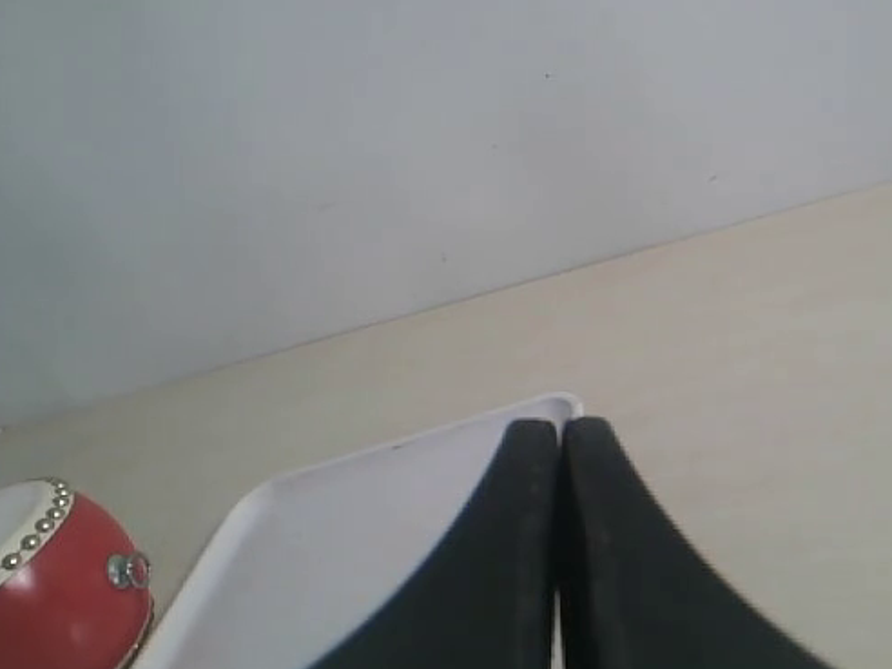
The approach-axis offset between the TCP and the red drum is 27.5 centimeters.
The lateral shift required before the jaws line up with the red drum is 25.0 centimeters to the left.
